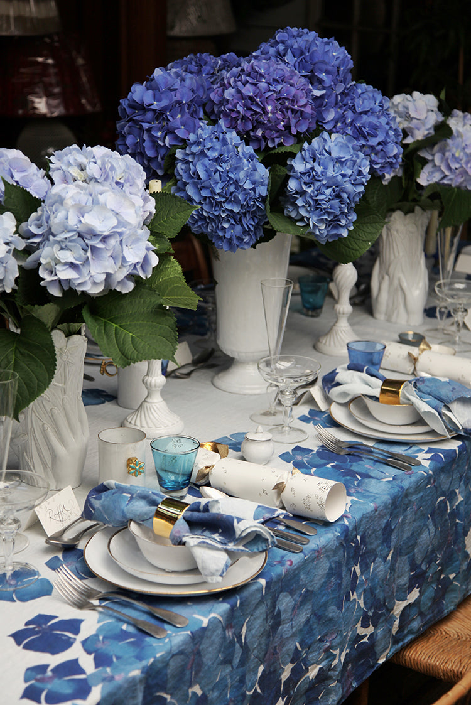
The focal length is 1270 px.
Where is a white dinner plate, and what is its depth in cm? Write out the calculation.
Position in the image: (148, 587)
Endpoints: (86, 563), (255, 576)
Span in the image = √((255 − 86)² + (576 − 563)²) = 169 px
Actual span ≈ 23.4 cm
Distance from the camera = focal length × actual span / span in the image = 1270 × 23.4 / 169 = 175.8 cm
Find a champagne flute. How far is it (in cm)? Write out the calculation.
Position in the image: (274, 336)
Endpoints: (269, 422), (277, 277)
Span in the image = √((277 − 269)² + (422 − 277)²) = 145 px
Actual span ≈ 26.5 cm
Distance from the camera = focal length × actual span / span in the image = 1270 × 26.5 / 145 = 232.1 cm
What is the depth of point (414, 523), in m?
2.129
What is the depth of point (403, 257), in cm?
294.1
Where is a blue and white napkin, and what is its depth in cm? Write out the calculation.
Position in the image: (193, 527)
Endpoints: (86, 498), (274, 542)
Span in the image = √((274 − 86)² + (542 − 498)²) = 193 px
Actual span ≈ 26.9 cm
Distance from the camera = focal length × actual span / span in the image = 1270 × 26.9 / 193 = 177.0 cm
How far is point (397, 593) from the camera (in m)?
2.124
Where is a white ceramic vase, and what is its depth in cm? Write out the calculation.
Position in the image: (56, 420)
Endpoints: (51, 488), (70, 336)
Span in the image = √((70 − 51)² + (488 − 336)²) = 153 px
Actual span ≈ 23.9 cm
Distance from the camera = focal length × actual span / span in the image = 1270 × 23.9 / 153 = 198.4 cm
